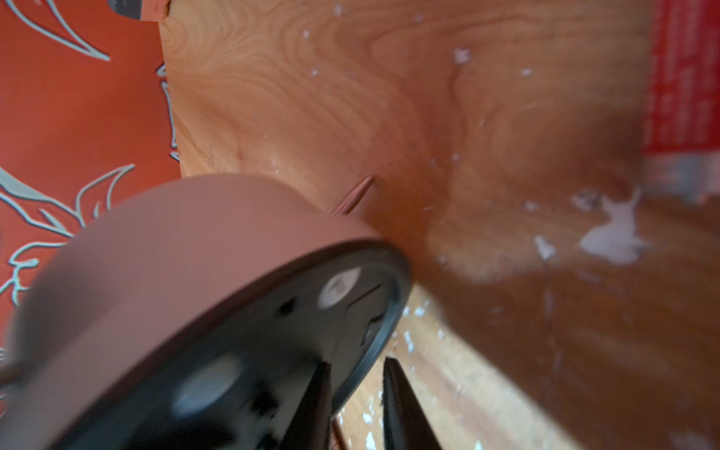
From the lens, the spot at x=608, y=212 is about 6.2 centimetres away.
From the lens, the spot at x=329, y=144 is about 13.8 centimetres away.
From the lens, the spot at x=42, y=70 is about 38.9 centimetres away.
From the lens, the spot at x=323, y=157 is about 14.5 centimetres away.
